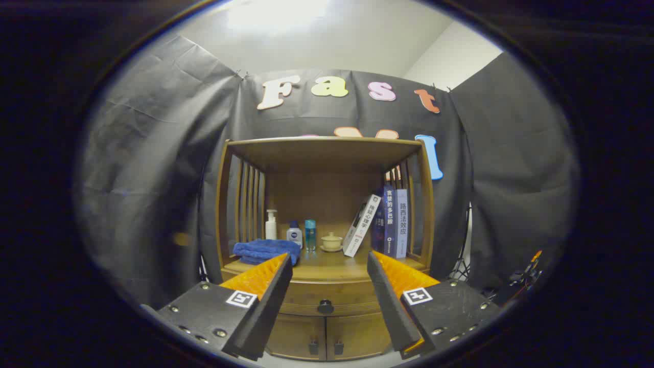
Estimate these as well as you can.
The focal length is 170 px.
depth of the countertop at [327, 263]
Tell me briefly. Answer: Its depth is about 18.3 inches.
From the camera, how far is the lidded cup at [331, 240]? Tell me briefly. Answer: 23.0 inches.
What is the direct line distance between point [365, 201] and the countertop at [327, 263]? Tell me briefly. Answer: About 12.3 inches.
